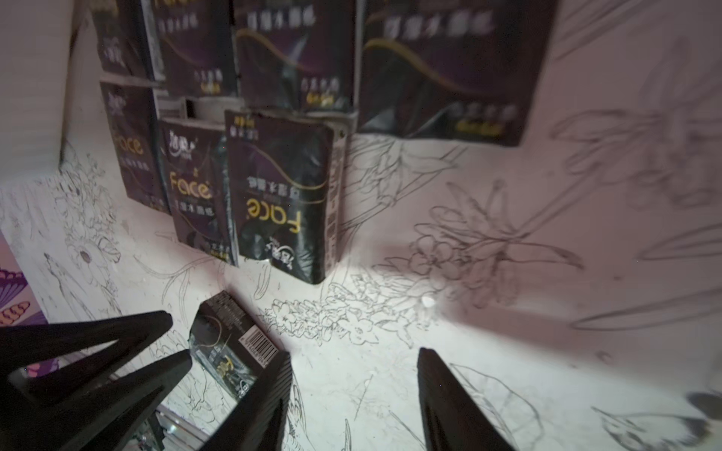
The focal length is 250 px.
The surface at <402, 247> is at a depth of 4 in.
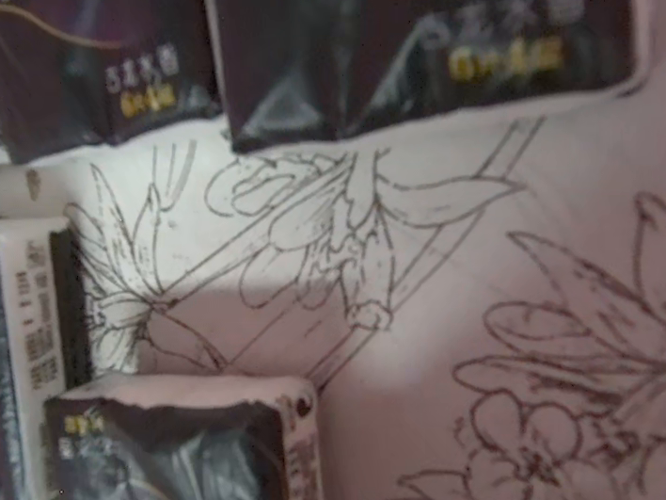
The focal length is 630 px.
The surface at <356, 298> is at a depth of 4 in.
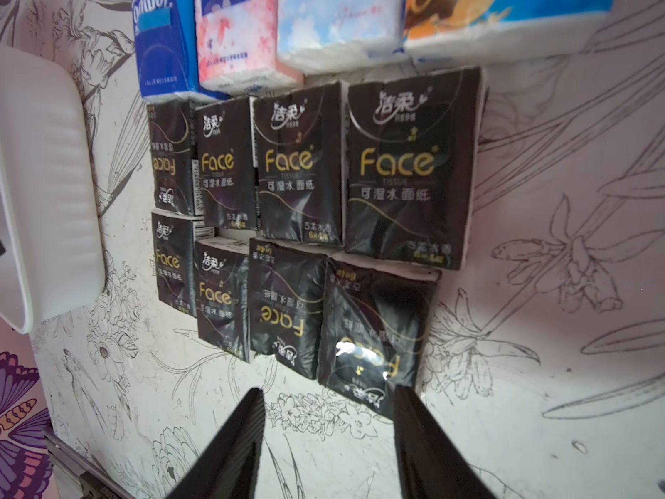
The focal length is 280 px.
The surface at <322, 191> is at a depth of 5 in.
